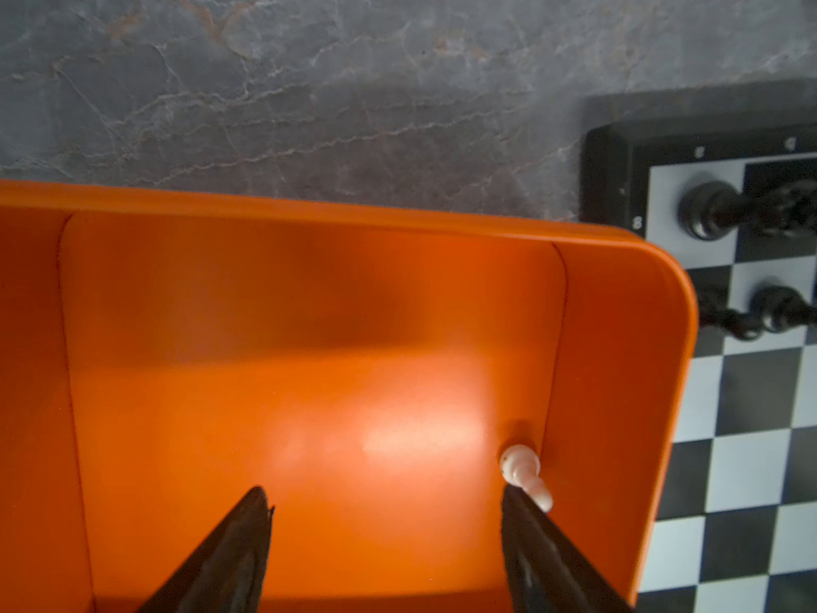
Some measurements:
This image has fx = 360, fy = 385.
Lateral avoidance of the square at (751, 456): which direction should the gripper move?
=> left
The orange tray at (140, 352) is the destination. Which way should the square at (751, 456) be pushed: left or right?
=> left
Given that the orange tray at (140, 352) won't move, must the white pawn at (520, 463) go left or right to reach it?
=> left
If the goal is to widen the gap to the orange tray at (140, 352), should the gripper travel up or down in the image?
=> down
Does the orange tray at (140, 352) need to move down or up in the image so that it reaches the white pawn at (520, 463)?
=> down
